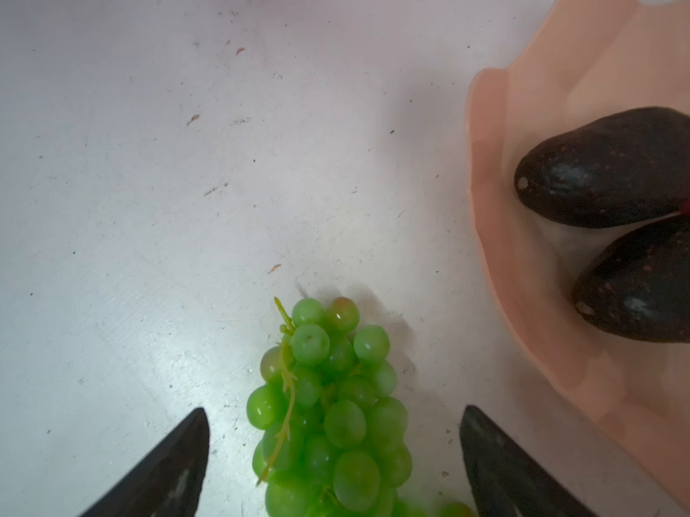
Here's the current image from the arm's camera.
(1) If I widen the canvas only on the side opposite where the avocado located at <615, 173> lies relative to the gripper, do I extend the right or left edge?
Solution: left
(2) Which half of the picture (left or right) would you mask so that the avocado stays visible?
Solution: left
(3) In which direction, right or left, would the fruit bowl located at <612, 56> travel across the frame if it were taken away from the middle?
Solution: right
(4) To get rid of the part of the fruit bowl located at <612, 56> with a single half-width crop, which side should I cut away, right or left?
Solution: right
